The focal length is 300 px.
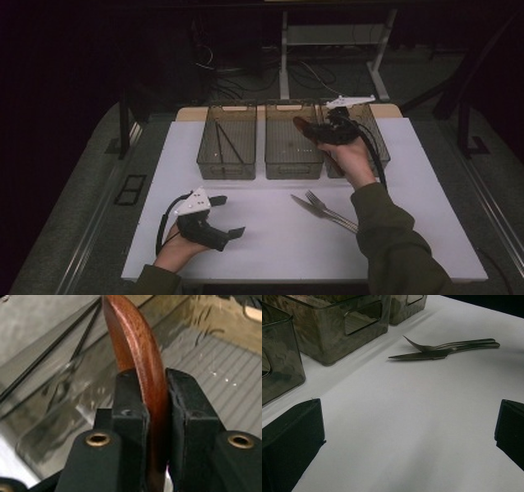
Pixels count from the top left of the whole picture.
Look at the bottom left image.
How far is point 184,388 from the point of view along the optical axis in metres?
0.090

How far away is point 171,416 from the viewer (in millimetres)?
87

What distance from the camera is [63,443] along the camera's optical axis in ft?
0.787

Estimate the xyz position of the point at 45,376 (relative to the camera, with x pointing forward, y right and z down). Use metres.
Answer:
(0.349, -0.102, -0.020)

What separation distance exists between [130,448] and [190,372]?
256 millimetres

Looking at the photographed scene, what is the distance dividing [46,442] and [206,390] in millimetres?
166

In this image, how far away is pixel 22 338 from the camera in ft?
1.239

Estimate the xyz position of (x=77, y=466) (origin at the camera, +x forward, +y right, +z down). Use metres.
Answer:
(0.061, -0.011, 0.015)

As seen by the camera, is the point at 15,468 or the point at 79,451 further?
the point at 15,468

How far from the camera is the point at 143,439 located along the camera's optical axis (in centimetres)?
7.6

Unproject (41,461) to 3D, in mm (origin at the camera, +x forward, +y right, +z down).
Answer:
(221, -66, 50)

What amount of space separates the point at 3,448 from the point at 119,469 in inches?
10.58

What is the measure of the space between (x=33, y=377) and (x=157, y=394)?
0.293 meters

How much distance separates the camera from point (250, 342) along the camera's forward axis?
32.7cm

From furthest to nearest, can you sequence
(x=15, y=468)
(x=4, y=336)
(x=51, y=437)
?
(x=4, y=336) > (x=15, y=468) > (x=51, y=437)

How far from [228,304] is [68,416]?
0.211 meters

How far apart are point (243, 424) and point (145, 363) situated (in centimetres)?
21.3

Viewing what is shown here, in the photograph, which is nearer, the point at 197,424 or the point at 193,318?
the point at 197,424

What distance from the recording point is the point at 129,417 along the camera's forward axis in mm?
74

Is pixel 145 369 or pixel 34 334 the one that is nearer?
pixel 145 369

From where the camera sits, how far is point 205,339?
13.74 inches

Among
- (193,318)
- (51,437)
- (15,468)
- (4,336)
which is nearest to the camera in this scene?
(51,437)

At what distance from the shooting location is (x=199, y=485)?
79 millimetres
